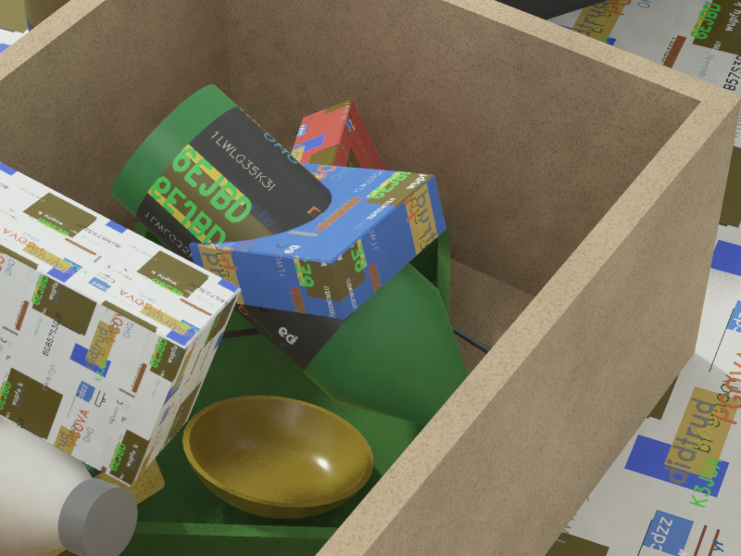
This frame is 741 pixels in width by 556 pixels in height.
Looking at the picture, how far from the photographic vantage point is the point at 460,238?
3.160 ft

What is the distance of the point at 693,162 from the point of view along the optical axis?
0.788 m

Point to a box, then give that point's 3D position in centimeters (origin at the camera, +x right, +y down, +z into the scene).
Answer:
[334, 244], at (-1.5, -1.4, 74.7)

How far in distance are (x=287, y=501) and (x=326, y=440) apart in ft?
0.150

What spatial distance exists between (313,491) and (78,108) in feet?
0.721

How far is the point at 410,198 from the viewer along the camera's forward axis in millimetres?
775

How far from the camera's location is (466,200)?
94.2cm

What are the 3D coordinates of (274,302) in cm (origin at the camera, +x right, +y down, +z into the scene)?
(-4.1, 1.0, 76.5)

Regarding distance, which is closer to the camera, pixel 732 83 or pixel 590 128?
pixel 590 128

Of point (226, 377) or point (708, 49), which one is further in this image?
point (708, 49)

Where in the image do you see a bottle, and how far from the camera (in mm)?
[270,194], 771 mm

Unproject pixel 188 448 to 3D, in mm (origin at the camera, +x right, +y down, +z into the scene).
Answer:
(-84, 79, 829)

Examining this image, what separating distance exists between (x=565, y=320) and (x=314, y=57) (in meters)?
0.279

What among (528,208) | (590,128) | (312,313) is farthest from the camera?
(528,208)

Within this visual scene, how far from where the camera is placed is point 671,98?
81.9cm

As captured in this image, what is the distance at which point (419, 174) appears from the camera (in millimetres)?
791

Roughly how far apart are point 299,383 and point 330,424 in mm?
43

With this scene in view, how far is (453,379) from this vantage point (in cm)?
78.1

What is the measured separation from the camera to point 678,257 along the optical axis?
2.724 ft
